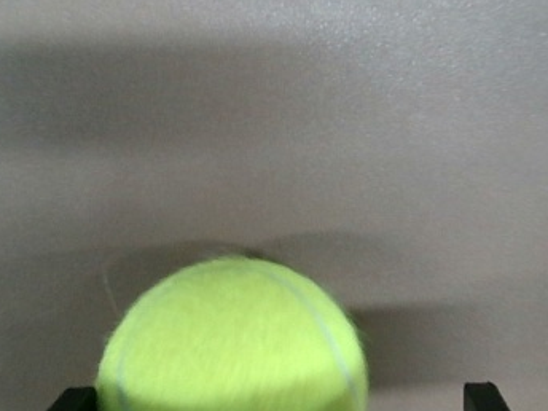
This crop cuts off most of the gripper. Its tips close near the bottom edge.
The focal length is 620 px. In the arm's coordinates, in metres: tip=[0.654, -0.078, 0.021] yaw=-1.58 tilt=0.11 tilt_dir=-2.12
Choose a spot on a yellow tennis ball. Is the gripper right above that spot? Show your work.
Yellow tennis ball: pixel (233, 400)
Going straight down, the gripper lands at: (283, 398)
Offset right in the picture ≈ -0.011 m
Offset up in the picture ≈ 0.016 m
Picture right, in the arm's axes = (cos(yaw), sin(yaw)) = (cos(-1.58), sin(-1.58)) = (-0.009, -1.000)
Picture up, in the arm's axes = (-sin(yaw), cos(yaw)) = (1.000, -0.009)
Move = offset right × picture right + offset up × picture up = -0.011 × (-0.009, -1.000) + 0.016 × (1.000, -0.009) = (0.016, 0.011) m
Goal = tip + move = (0.654, -0.078) + (0.016, 0.011) = (0.670, -0.067) m
Distance to move = √(0.016² + 0.011²) = 0.019 m
Lined up (within 0.02 m)? 0.019 < 0.02, so yes
